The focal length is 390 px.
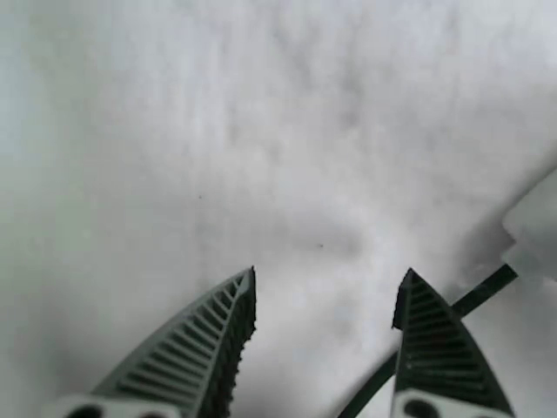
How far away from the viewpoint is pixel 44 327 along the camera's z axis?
16.7cm

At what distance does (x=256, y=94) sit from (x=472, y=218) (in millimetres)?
88

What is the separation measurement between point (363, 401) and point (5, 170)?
0.555ft

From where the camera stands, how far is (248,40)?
14.1 cm

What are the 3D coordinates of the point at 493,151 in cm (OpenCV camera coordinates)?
(7.3, -2.0, 13.4)

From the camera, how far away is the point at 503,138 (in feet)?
0.435

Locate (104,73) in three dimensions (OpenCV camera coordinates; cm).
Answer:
(-6.7, -5.2, 15.1)

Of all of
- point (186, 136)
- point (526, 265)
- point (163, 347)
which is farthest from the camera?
point (186, 136)

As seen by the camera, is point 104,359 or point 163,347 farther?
point 104,359

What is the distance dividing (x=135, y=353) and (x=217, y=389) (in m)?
0.020

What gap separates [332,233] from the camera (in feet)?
0.475

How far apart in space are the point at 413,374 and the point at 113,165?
0.128 meters

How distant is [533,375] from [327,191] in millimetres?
99

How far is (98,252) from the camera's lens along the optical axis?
0.524 ft

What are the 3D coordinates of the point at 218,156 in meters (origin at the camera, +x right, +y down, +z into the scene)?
(-0.023, -0.020, 0.148)

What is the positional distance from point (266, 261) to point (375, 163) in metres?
0.054

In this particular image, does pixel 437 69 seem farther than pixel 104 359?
No

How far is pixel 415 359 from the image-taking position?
0.088 metres

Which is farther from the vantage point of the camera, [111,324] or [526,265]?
[111,324]

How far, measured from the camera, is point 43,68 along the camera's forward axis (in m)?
0.154

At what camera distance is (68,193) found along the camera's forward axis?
0.159 meters

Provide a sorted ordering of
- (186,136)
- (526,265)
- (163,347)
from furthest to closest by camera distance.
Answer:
(186,136) → (526,265) → (163,347)

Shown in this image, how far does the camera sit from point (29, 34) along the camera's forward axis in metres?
0.153
